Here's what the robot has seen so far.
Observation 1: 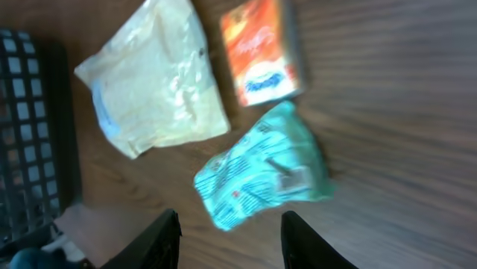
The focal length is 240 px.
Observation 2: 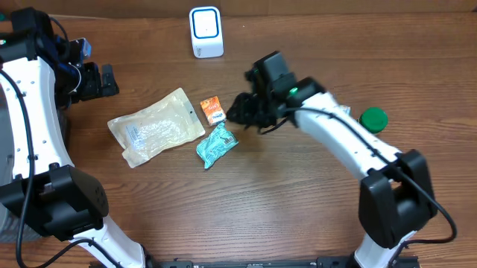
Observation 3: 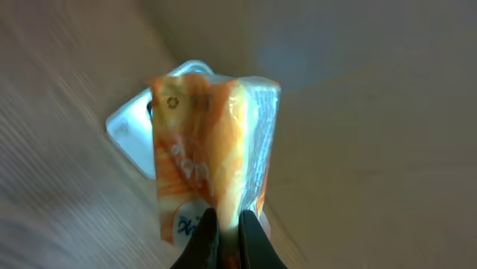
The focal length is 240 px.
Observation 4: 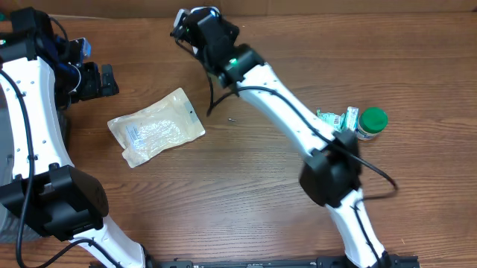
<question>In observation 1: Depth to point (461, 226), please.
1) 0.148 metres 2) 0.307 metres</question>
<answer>1</answer>
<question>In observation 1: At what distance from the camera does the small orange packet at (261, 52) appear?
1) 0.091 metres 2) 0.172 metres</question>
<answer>2</answer>
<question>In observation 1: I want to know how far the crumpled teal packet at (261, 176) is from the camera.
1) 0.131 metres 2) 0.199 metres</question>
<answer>2</answer>
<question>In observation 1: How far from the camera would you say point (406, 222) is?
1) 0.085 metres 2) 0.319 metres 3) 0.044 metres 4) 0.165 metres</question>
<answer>4</answer>
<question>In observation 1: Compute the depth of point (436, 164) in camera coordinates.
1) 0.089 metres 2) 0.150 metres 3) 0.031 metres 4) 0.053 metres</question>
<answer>2</answer>
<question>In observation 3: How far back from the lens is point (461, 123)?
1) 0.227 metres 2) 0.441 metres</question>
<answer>1</answer>
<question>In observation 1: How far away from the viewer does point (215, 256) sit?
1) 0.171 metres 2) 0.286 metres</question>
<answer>2</answer>
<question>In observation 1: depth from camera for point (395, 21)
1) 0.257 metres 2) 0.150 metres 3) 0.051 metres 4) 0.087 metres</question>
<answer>2</answer>
